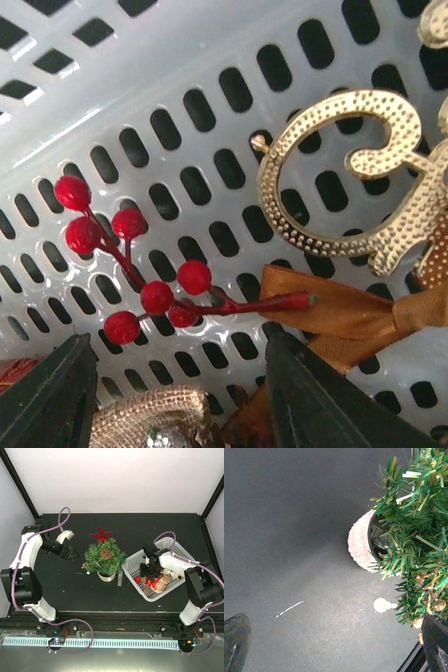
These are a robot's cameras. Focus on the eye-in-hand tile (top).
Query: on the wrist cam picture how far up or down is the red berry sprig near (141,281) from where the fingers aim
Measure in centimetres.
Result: 1.0 centimeters up.
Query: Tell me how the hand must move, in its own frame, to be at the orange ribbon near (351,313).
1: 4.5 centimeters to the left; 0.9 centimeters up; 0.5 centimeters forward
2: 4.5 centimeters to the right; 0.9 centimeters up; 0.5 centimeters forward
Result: 2
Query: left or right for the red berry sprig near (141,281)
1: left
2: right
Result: 1
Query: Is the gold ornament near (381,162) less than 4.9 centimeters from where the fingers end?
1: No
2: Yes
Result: 1
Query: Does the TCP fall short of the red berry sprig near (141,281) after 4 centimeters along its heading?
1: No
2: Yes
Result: 1
